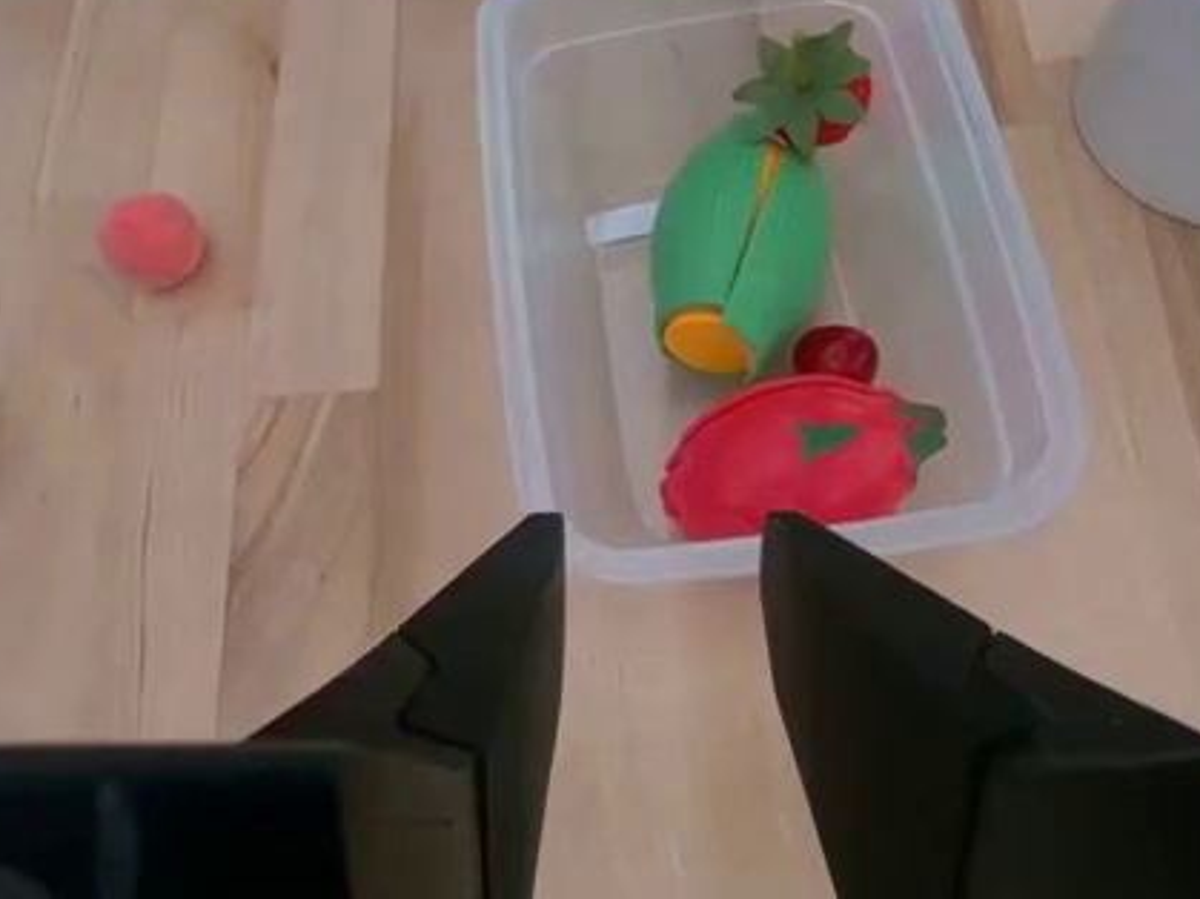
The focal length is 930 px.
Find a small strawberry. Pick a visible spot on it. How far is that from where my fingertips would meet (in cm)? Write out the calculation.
Where the fingertips would meet: pixel (683, 550), depth: about 10.9 cm
Small strawberry: pixel (809, 95), depth: about 26.5 cm
Forward = object depth - fingertip depth = 26.5 - 10.9 = 15.6 cm
Right of the fingertips: about 5.1 cm
Down from the fingertips: about -10.3 cm
Straight-line distance = sqrt(forward^2 + right^2 + down^2) = sqrt(15.6^2 + 5.1^2 + (-10.3)^2) = 19.4 cm
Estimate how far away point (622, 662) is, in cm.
26.8
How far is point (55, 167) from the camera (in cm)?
35.0
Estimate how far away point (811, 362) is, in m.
0.27
